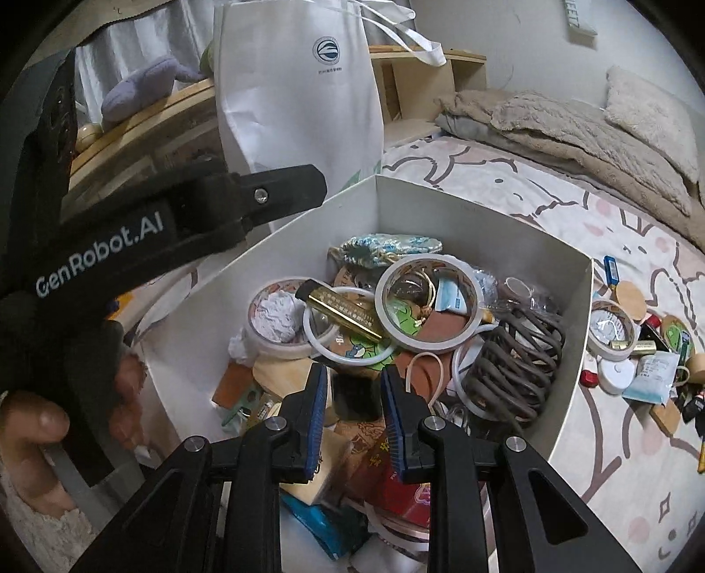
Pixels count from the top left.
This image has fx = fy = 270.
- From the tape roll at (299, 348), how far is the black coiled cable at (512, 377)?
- Close to 155 millimeters.
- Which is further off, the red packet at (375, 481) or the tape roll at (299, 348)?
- Looks like the tape roll.
